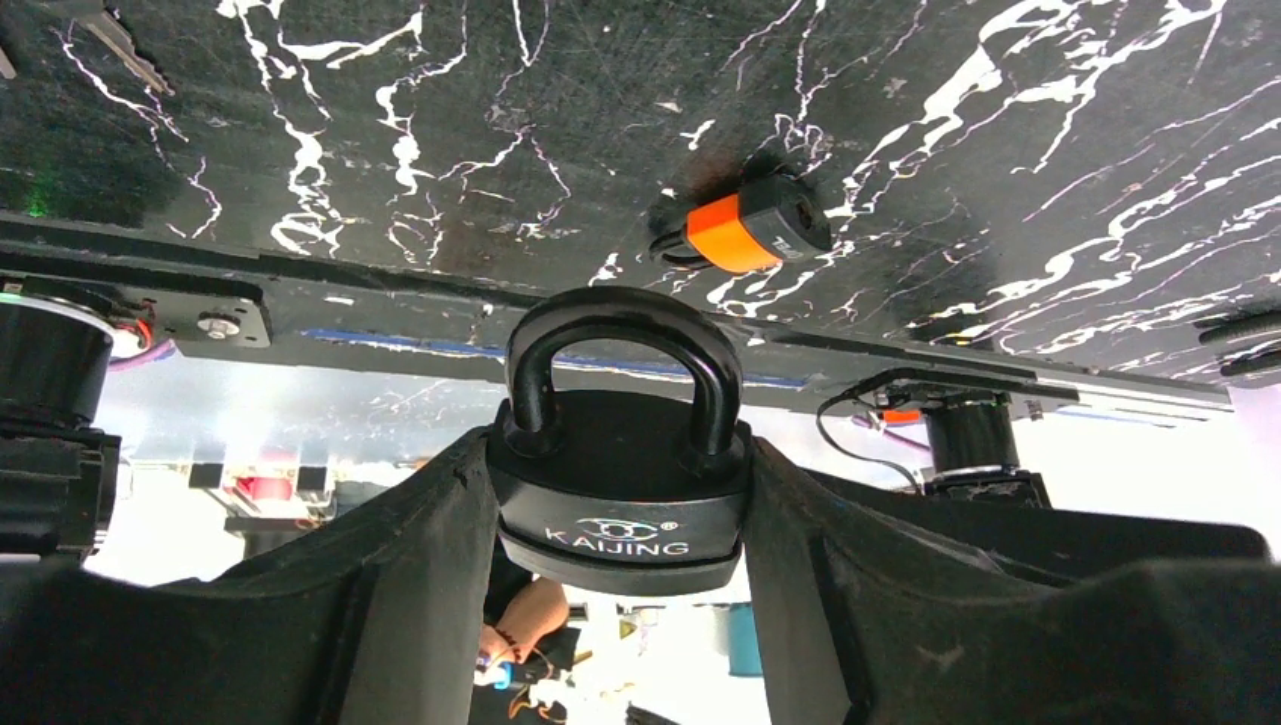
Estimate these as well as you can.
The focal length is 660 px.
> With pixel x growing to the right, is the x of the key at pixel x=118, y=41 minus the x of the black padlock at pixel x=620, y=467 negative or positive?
negative
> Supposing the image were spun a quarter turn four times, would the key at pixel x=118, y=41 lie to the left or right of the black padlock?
left
